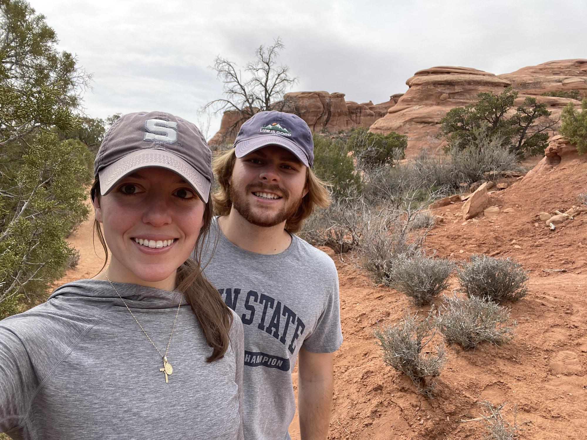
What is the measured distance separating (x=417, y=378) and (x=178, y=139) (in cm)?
281

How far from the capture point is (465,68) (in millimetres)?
34750

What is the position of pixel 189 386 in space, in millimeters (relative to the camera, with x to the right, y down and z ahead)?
(-249, 398, 905)

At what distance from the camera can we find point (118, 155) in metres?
0.90

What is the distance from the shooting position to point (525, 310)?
3.90 m

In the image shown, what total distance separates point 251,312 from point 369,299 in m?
3.78

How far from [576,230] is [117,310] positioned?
813 centimetres

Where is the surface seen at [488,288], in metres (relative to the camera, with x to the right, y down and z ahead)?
(2.09, 0.74, 4.05)

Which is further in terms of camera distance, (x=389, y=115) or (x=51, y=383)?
(x=389, y=115)

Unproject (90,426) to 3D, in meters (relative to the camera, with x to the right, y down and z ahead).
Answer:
(-0.41, 0.42, 0.77)

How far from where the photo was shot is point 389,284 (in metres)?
5.16

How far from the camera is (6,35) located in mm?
6379

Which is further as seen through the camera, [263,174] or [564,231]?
[564,231]

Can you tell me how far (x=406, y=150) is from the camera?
23.2 m

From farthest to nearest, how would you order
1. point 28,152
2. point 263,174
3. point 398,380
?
1. point 28,152
2. point 398,380
3. point 263,174

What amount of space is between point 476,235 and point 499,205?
210 centimetres

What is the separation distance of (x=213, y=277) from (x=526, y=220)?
26.9 ft

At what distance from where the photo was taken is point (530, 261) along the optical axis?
601cm

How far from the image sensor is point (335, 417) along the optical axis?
10.1 ft

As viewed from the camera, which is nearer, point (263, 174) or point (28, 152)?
point (263, 174)

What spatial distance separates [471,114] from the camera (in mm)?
17375

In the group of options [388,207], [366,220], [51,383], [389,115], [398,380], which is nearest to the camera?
[51,383]

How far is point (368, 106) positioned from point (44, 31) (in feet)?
188
